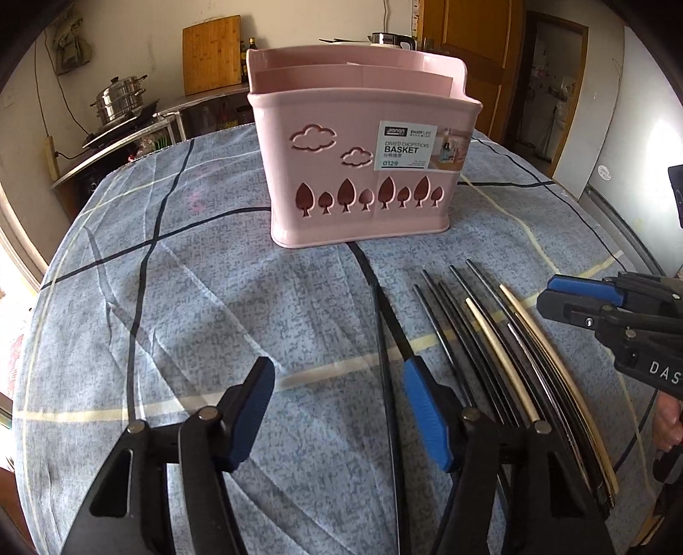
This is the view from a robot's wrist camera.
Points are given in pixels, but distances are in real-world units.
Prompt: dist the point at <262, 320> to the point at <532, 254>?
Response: About 0.222 m.

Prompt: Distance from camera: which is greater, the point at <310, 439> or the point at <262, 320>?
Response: The point at <262, 320>.

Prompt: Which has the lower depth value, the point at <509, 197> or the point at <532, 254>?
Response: The point at <532, 254>.

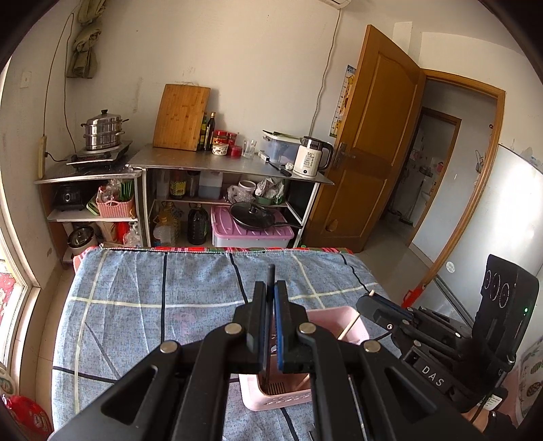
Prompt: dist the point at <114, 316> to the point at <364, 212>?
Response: About 1.855 m.

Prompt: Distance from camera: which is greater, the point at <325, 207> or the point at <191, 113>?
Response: The point at <325, 207>.

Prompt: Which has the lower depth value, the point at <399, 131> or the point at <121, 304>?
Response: The point at <121, 304>.

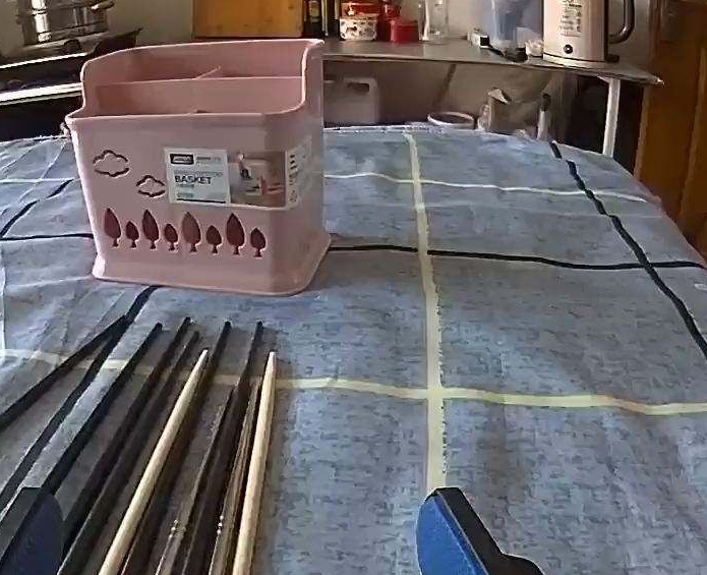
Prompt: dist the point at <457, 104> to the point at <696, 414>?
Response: About 1.552 m.

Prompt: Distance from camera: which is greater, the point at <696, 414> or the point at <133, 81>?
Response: The point at <133, 81>.

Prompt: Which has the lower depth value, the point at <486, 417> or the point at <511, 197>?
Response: The point at <486, 417>.

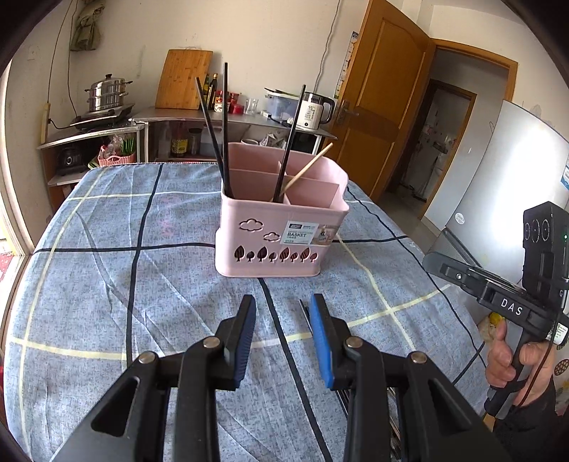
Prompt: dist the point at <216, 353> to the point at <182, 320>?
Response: About 0.155 m.

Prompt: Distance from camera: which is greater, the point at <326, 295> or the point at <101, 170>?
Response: The point at <101, 170>.

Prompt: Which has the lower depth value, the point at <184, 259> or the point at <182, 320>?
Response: The point at <182, 320>.

